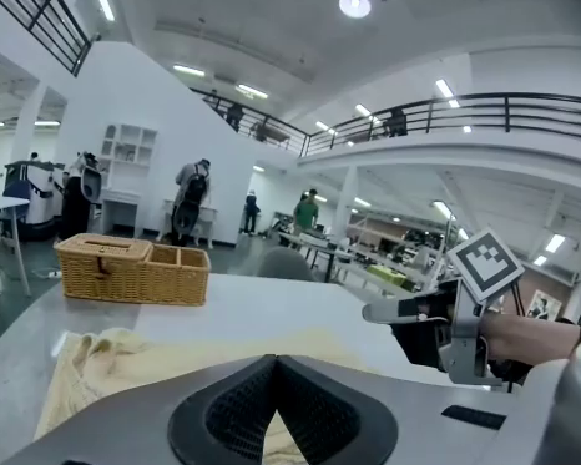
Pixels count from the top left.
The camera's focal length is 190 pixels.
> In terms of depth, which comes first from the camera: the point at column 181, row 313 or the point at column 216, row 269?
the point at column 181, row 313
> What is the Euclidean distance between the wicker basket located at column 132, row 271 and the point at column 262, row 271? Write can't see it for anything that's not in the picture.
63 cm
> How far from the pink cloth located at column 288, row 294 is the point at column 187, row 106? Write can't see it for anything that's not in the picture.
can't see it
> The point at column 365, row 191 — depth?
566 cm
> Does this frame include the pants?
yes
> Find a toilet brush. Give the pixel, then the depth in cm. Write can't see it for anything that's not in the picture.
can't see it
